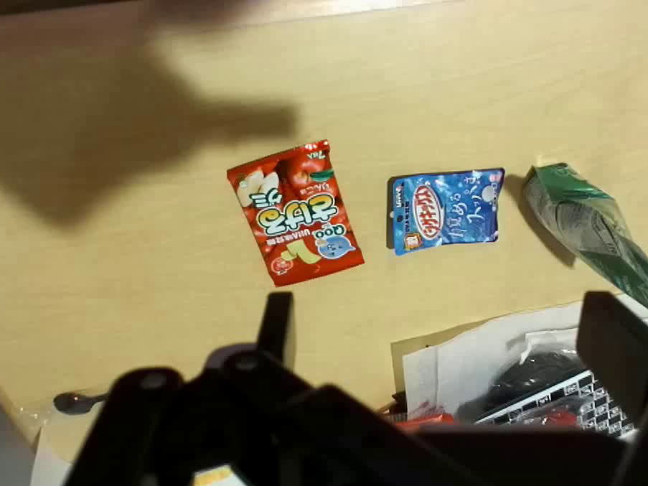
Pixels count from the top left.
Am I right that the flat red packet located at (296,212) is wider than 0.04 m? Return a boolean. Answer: true
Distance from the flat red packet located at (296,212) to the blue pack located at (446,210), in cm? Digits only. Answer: 16
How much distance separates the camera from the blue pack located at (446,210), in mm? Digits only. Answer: 550
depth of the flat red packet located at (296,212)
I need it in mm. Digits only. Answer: 525
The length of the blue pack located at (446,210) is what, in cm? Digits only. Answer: 12
